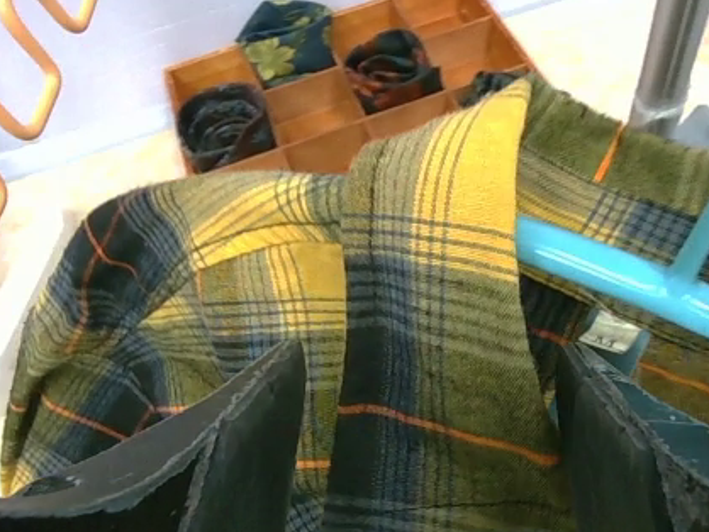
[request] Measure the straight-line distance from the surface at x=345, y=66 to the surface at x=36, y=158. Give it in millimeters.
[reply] It's about 364 millimeters.
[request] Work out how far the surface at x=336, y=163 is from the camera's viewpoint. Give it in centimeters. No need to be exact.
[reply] It's about 66 centimeters away.
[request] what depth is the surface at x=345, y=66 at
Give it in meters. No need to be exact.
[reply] About 0.65 meters.
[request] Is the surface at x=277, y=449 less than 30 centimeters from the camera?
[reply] Yes.
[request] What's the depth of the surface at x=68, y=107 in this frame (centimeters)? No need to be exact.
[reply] Approximately 75 centimeters.
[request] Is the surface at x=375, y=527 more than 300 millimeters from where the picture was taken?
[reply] No.
